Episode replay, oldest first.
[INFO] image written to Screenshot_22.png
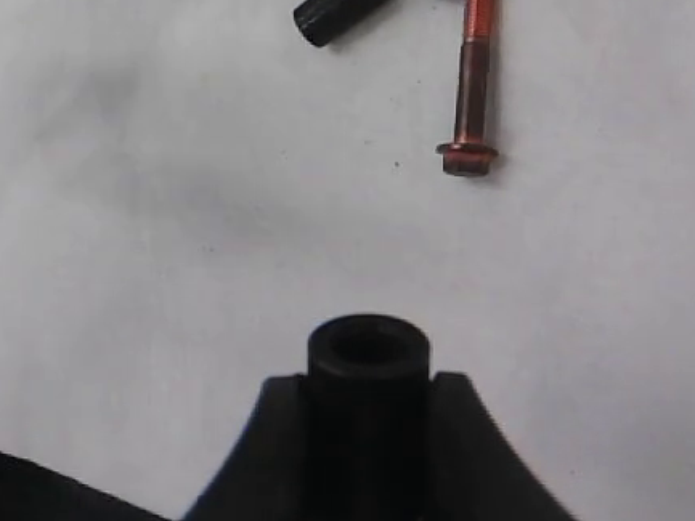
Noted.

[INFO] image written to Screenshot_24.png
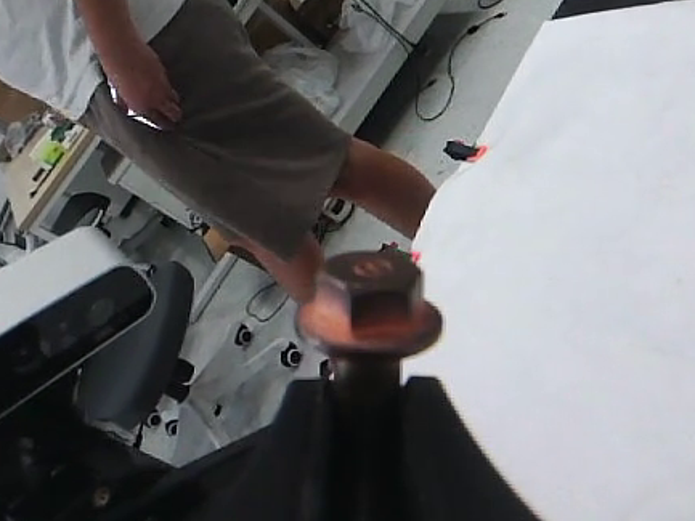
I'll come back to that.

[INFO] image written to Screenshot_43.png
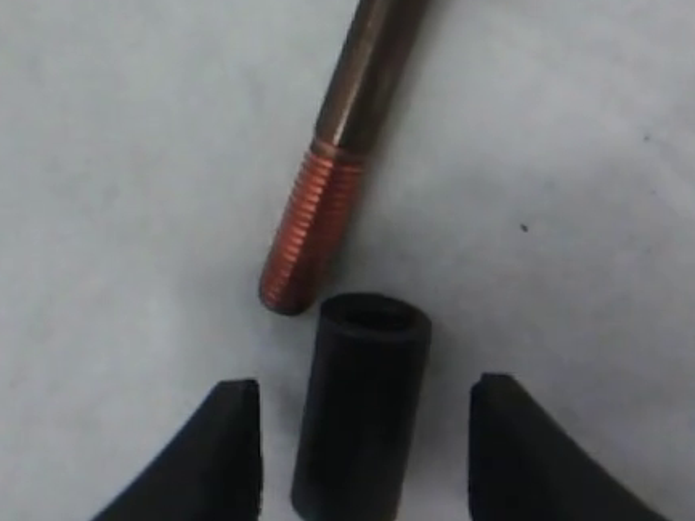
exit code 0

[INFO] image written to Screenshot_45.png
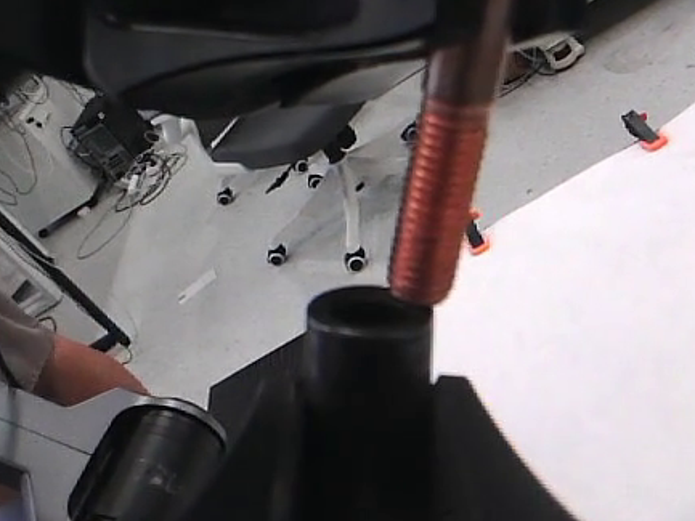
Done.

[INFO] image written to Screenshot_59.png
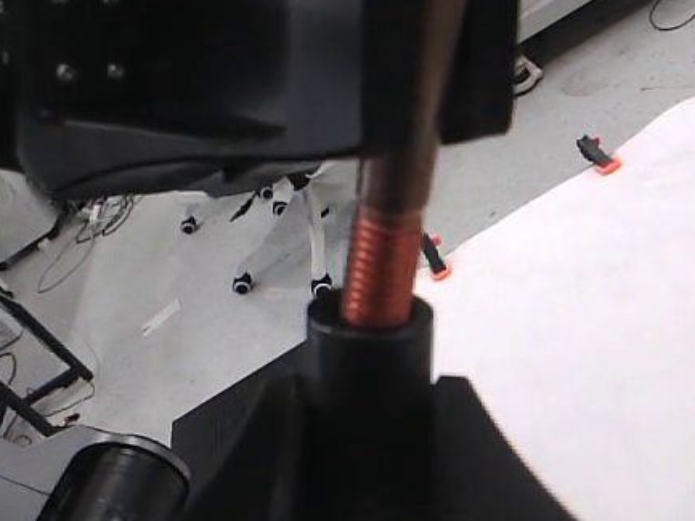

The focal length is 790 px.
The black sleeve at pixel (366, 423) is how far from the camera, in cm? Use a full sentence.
The picture puts the black sleeve at pixel (366, 423) at a depth of 10 centimeters.
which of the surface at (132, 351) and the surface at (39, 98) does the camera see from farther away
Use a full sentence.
From the camera's viewpoint, the farther of the surface at (132, 351) and the surface at (39, 98) is the surface at (132, 351).
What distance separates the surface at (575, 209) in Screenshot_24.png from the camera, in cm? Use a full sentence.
Seen from the camera, the surface at (575, 209) in Screenshot_24.png lies at a depth of 63 centimeters.
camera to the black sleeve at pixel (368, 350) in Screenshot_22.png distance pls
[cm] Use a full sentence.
Relative to the camera, the black sleeve at pixel (368, 350) in Screenshot_22.png sits at a depth of 11 centimeters.
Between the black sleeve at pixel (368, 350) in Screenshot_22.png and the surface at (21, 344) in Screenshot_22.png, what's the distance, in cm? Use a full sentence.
The direct distance between the black sleeve at pixel (368, 350) in Screenshot_22.png and the surface at (21, 344) in Screenshot_22.png works out to 32 centimeters.
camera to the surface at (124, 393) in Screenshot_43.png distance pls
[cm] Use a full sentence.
Along the camera's viewing axis, the surface at (124, 393) in Screenshot_43.png is 14 centimeters out.
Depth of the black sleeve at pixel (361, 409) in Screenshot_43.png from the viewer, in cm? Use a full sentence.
The estimated depth of the black sleeve at pixel (361, 409) in Screenshot_43.png from the camera is 12 centimeters.
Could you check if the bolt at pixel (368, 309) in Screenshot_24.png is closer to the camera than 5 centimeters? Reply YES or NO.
NO
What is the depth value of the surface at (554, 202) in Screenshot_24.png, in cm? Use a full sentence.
The distance between the lens and the surface at (554, 202) in Screenshot_24.png is 66 centimeters.
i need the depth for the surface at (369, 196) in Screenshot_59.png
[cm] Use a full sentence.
The camera sees the surface at (369, 196) in Screenshot_59.png at a depth of 10 centimeters.
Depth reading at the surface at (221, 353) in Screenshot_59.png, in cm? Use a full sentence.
As far as I can tell, the surface at (221, 353) in Screenshot_59.png is 230 centimeters from the camera.
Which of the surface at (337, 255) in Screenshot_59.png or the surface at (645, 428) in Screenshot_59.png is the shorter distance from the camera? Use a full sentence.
Between the surface at (337, 255) in Screenshot_59.png and the surface at (645, 428) in Screenshot_59.png, the one that comes first in depth is the surface at (645, 428) in Screenshot_59.png.
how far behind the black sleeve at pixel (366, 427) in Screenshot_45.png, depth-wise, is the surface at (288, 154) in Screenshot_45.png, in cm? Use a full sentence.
Taking the black sleeve at pixel (366, 427) in Screenshot_45.png as the reference, the surface at (288, 154) in Screenshot_45.png is farther away by 196 centimeters.
